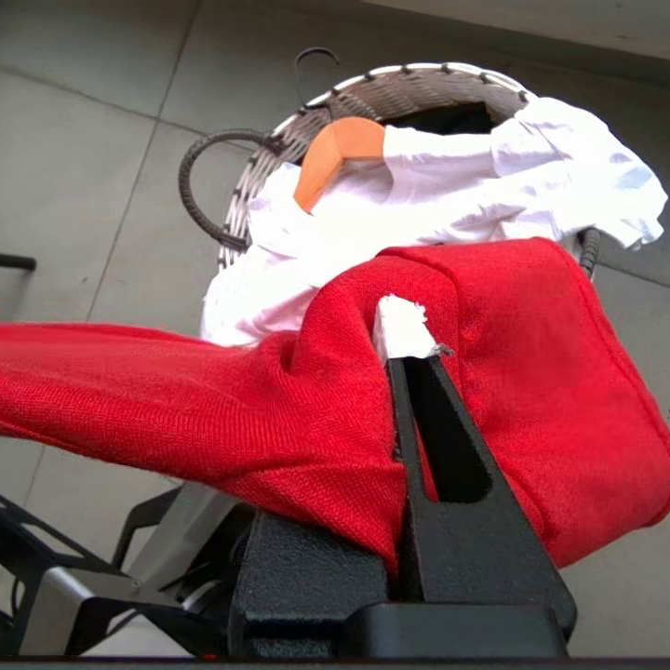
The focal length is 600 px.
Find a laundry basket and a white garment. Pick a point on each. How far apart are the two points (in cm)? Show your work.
Laundry basket: pixel (395, 91), depth ≈ 61.7 cm
White garment: pixel (539, 180), depth ≈ 50.7 cm
Offset across the image ≈ 16.0 cm
Depth offset = 61.7 − 50.7 = 11.0 cm
Total distance = √(offset across the image² + depth offset²) = √(16.0² + 11.0²) = 19.4 cm
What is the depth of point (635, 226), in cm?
47.8
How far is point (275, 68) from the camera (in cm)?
106.3
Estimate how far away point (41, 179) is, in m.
1.323
